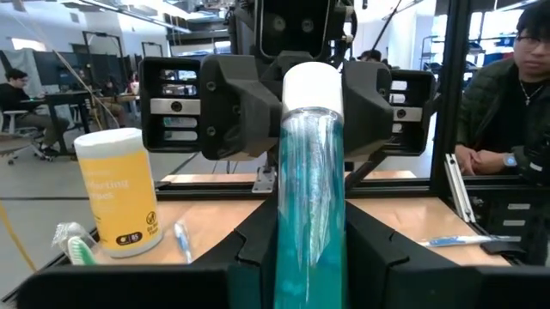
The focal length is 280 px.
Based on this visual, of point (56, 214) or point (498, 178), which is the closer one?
point (498, 178)

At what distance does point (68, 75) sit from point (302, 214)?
5.13m

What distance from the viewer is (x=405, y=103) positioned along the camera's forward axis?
0.620 ft

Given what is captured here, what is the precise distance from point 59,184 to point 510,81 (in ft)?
13.31

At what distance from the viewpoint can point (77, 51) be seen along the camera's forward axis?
4.25 m

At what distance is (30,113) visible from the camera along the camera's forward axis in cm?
391.2

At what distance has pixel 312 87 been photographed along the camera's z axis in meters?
0.10

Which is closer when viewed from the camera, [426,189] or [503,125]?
[426,189]

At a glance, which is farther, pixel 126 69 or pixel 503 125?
pixel 126 69

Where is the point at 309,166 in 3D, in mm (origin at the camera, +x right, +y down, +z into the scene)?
(10, 3, 82)

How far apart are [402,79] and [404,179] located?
59.1cm

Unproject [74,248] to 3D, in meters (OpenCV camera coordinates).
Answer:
(-0.152, 0.069, 0.207)

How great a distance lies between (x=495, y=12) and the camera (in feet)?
13.66

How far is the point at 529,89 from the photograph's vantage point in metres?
1.03

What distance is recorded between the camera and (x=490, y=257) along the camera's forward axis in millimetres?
443

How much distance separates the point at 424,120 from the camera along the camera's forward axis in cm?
18.1

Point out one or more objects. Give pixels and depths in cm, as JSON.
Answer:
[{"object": "person", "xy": [507, 94], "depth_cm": 110.3}, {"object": "teal toothpaste tube", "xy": [309, 189], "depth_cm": 7.9}]

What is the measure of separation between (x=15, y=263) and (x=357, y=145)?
257.2 cm
